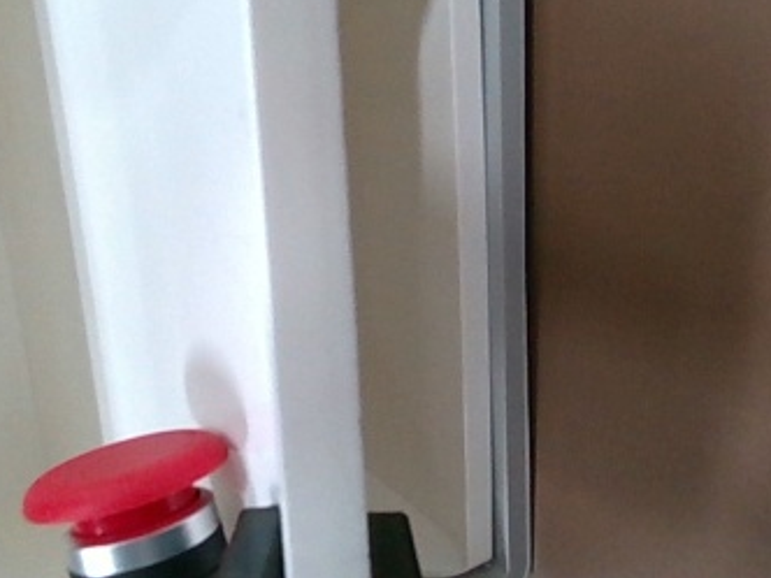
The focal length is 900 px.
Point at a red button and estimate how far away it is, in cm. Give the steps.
Pixel: (121, 490)
Edges: (24, 513), (214, 469)
Span in pixels = sqrt((214 - 24)**2 + (513 - 469)**2) = 195 px
Real span ~ 3.4 cm
Distance from the camera = focal length * real span / span in pixels = 900 * 3.4 / 195 = 15.7 cm
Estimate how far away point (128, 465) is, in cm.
16.7
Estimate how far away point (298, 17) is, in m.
0.121
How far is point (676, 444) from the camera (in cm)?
28.7
